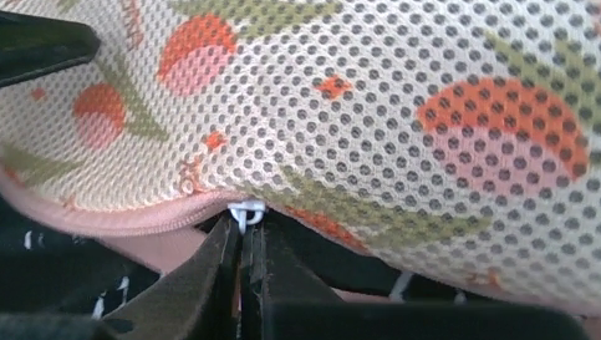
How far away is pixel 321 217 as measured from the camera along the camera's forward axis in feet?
0.399

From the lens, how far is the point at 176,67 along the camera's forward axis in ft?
0.452

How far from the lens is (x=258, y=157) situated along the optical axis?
0.123m

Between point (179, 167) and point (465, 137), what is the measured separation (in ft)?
0.223

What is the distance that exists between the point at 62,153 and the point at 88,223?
0.028 metres

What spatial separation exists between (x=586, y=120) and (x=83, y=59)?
4.83 inches

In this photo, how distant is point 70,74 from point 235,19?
6.4 centimetres

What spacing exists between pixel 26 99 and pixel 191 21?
70 millimetres

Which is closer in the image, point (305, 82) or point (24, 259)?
point (305, 82)

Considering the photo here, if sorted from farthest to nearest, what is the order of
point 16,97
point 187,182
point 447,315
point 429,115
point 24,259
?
point 24,259
point 16,97
point 187,182
point 429,115
point 447,315

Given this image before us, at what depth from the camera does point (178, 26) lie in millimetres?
139

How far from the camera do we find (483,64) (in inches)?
4.15

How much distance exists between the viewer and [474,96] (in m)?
0.105

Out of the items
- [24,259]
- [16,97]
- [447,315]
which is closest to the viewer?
[447,315]

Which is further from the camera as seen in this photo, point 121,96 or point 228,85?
point 121,96

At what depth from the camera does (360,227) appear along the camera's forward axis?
11.9 cm

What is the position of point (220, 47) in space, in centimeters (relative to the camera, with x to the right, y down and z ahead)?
(-2.0, -3.0, 13.0)

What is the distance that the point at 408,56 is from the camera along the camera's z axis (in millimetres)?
110

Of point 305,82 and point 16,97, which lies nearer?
point 305,82

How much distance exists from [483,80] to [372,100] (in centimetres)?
2.2

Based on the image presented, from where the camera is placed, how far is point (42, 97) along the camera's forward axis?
0.166 m

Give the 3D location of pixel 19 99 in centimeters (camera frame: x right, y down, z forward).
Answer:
(-9.1, -2.3, 17.0)

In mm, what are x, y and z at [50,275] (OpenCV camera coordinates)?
(-92, 39, 193)
